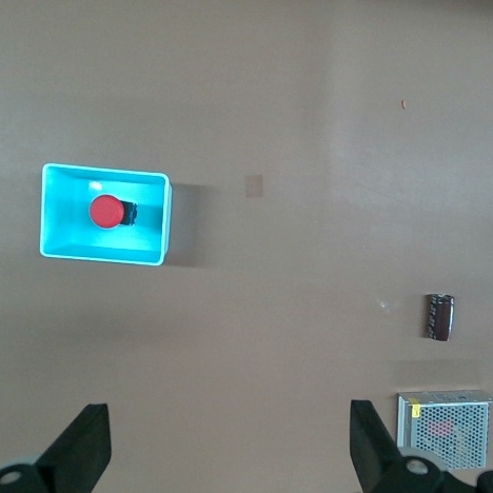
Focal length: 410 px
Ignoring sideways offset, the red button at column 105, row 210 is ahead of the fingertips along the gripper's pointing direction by 310 mm.
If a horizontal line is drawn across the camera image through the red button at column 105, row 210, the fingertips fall below it.
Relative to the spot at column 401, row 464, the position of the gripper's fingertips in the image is higher.
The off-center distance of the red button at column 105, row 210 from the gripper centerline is 164 mm to the left.
